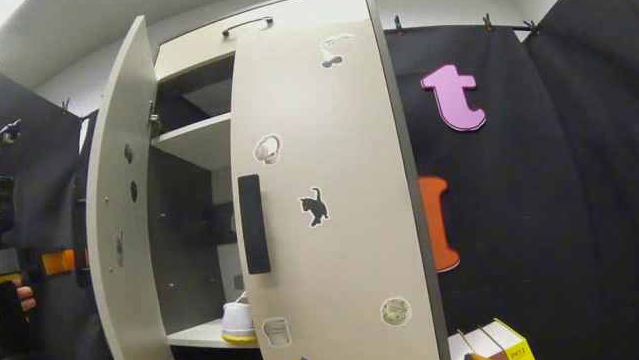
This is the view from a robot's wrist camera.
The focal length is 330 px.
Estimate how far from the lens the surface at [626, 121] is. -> 57.6 centimetres.
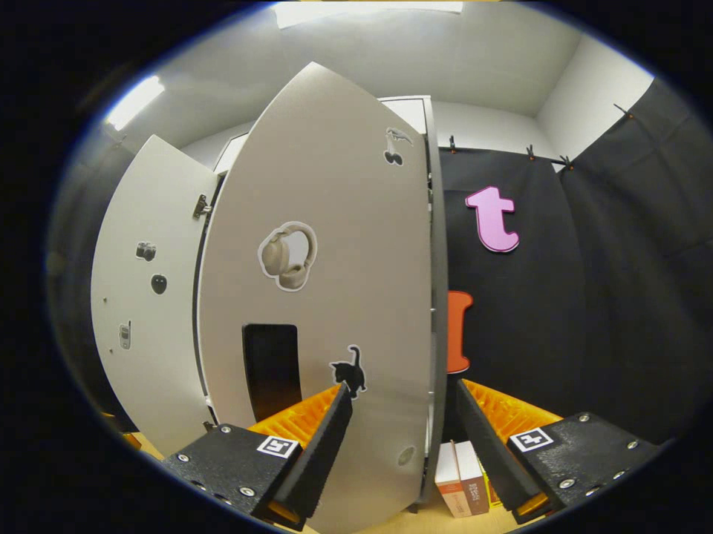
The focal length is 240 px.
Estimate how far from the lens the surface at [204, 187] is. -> 45.7 centimetres.
